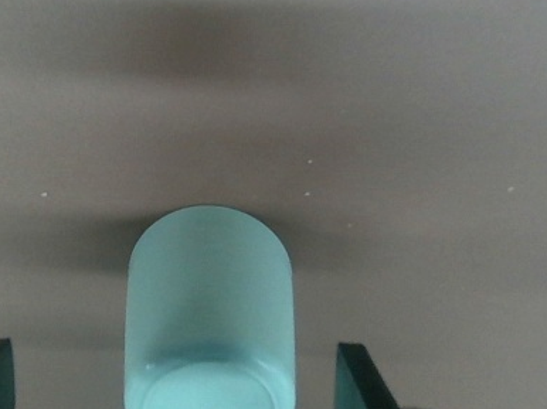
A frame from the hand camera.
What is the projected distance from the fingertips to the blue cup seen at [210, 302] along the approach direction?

3.0 centimetres

